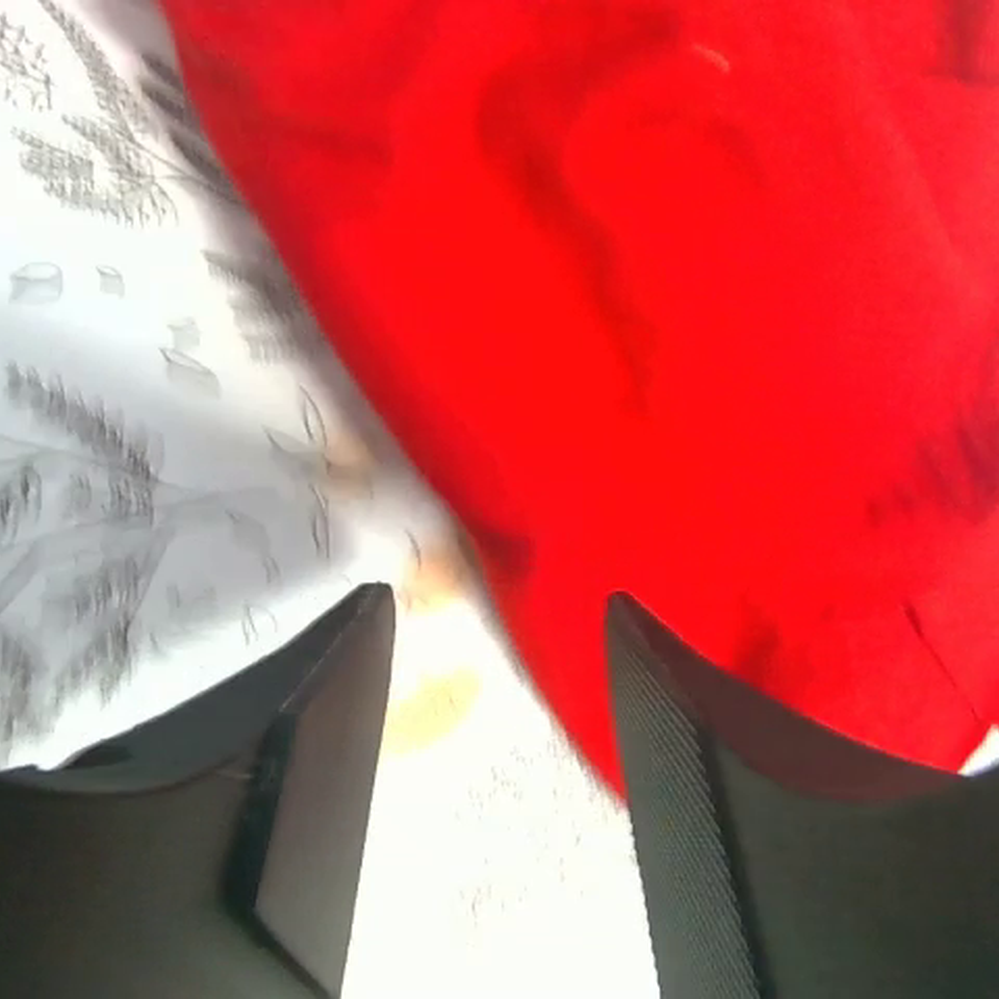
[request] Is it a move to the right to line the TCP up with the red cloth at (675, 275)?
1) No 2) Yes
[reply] 2)
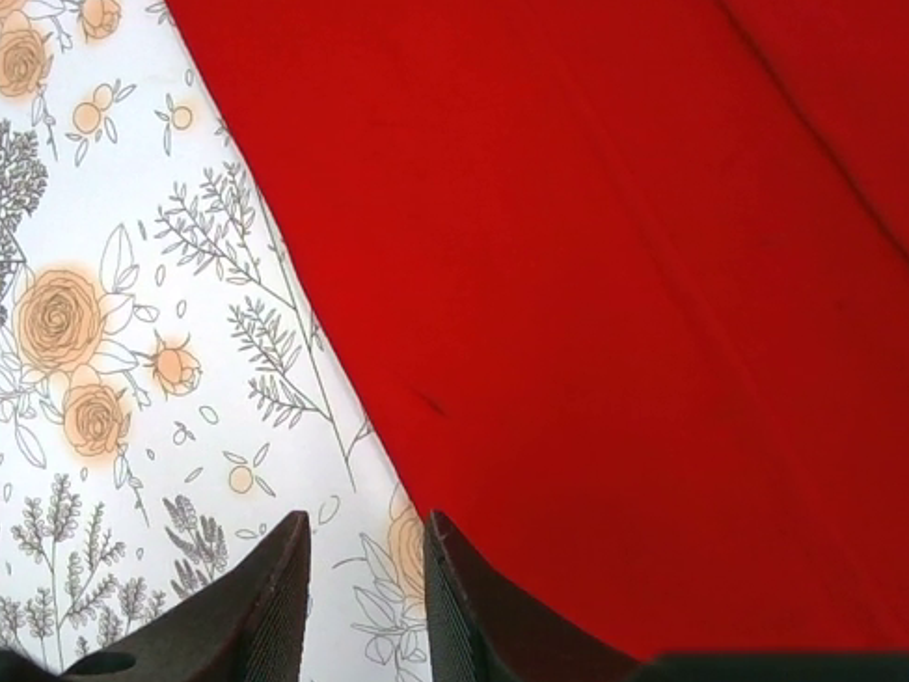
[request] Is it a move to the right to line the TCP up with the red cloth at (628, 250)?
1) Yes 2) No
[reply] 1)
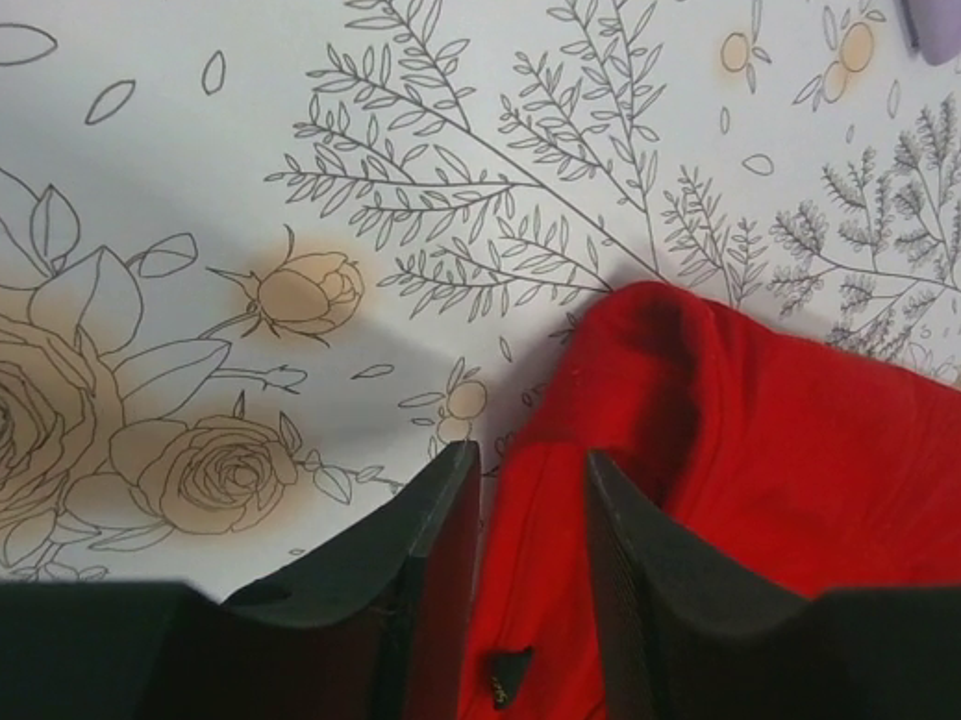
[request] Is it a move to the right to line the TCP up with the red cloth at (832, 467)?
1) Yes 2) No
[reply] 1)
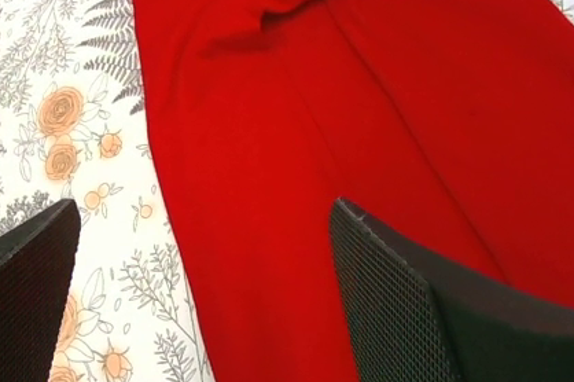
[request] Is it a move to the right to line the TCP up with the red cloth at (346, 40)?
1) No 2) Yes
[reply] 2)
